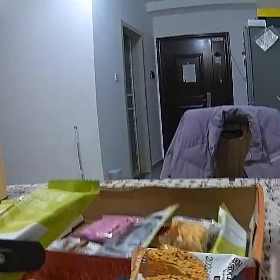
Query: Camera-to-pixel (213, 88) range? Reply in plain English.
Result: The photo places pixel (213, 88) at a depth of 16 feet.
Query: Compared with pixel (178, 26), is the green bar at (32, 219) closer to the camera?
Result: Yes.
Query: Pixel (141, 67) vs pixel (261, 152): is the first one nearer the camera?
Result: No.
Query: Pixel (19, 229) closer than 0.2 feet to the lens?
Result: No.
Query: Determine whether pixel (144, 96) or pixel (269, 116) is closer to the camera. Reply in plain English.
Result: The nearer to the camera, of pixel (144, 96) and pixel (269, 116), is pixel (269, 116).
